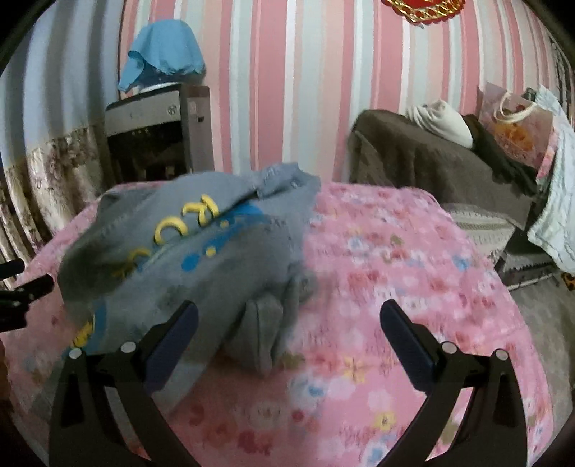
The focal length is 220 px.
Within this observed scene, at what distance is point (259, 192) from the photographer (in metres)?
0.361

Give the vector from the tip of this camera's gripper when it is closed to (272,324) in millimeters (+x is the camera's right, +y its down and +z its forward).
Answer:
(-13, 33, 34)

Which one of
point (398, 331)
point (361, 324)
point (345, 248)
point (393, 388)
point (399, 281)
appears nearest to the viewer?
point (398, 331)

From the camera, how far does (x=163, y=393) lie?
0.415 feet

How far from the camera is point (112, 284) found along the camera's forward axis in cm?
23.5

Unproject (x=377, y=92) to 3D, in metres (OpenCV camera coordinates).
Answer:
(0.395, -0.630, 0.766)

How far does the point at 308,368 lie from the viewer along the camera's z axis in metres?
0.181

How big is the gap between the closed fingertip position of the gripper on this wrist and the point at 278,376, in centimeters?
10.4

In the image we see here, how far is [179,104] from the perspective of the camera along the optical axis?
0.544 meters

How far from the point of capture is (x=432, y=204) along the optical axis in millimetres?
482

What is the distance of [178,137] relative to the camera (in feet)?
2.000

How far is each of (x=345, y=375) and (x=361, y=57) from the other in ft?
3.459

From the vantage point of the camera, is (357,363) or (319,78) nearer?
(357,363)

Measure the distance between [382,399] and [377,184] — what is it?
0.705 metres

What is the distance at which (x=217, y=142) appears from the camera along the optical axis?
92.7cm

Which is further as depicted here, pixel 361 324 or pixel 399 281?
pixel 399 281

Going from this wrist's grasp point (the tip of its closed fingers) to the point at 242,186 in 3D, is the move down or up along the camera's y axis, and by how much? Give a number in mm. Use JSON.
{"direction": "up", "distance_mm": 108}

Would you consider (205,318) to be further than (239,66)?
No

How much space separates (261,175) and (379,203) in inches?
10.58

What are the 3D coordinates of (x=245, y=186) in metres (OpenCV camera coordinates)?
(-0.061, -0.071, 0.311)

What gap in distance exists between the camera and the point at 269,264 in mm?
212

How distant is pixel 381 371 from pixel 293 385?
8.6cm

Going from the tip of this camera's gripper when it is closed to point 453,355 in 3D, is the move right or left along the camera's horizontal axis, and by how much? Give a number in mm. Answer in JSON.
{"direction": "right", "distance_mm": 59}

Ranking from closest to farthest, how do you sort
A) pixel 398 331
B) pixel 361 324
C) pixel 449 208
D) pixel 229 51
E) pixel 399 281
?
pixel 398 331 < pixel 361 324 < pixel 399 281 < pixel 449 208 < pixel 229 51

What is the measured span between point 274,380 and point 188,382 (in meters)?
0.078

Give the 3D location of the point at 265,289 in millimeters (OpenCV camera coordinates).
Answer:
(-20, 46, 191)

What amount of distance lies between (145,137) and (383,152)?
792mm
